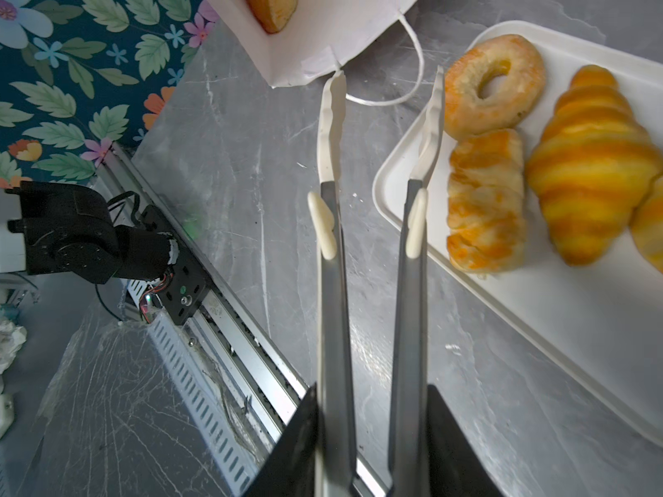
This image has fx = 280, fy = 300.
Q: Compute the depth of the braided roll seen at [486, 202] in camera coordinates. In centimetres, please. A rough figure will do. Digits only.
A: 19
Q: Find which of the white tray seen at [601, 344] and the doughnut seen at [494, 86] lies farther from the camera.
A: doughnut
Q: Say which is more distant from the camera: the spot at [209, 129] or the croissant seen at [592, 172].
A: spot at [209, 129]
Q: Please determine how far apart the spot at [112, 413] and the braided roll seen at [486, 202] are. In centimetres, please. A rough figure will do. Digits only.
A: 53
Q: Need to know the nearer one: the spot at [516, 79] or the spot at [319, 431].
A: spot at [319, 431]
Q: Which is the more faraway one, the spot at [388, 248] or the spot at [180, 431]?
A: spot at [180, 431]
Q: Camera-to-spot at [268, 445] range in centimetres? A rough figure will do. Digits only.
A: 30
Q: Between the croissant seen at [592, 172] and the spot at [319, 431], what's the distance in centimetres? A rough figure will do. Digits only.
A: 22
